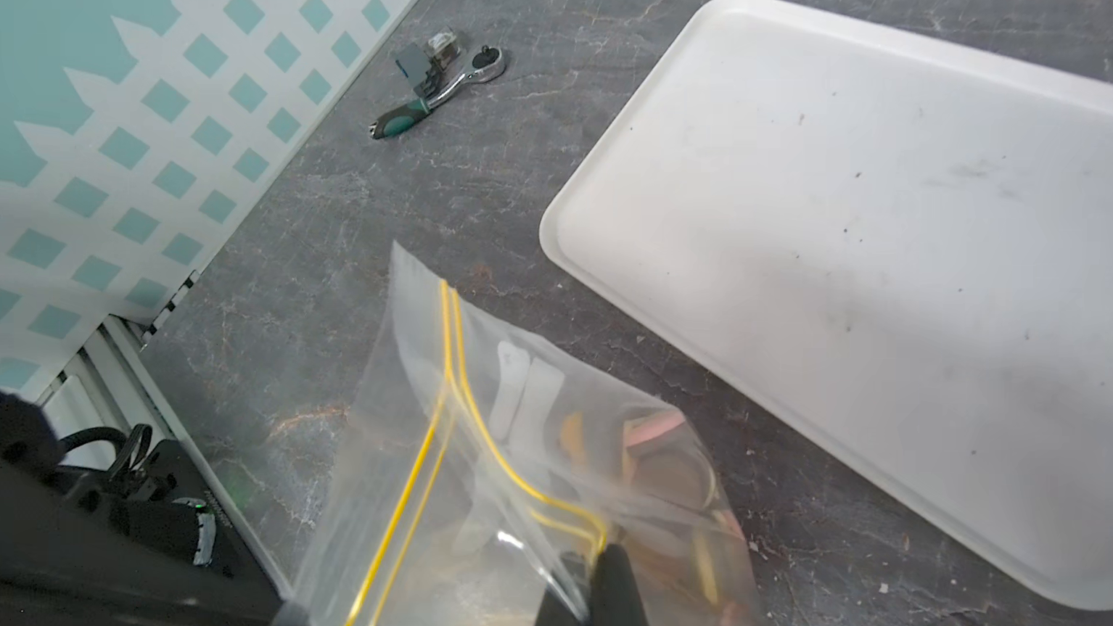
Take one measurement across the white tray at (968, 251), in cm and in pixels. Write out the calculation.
True size: about 27.7 cm
Edge pixels: (825, 448), (1019, 61)
Apparent size = sqrt((1019 - 825)^2 + (448 - 61)^2) = 433 px
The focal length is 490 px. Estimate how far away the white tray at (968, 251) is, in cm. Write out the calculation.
Distance = focal length * true size / apparent size = 490 * 27.7 / 433 = 31.3 cm
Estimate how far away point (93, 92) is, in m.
0.458
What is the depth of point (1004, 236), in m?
0.292
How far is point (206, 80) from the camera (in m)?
0.521
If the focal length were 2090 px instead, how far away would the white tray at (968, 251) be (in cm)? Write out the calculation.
Distance = focal length * true size / apparent size = 2090 * 27.7 / 433 = 133.7 cm
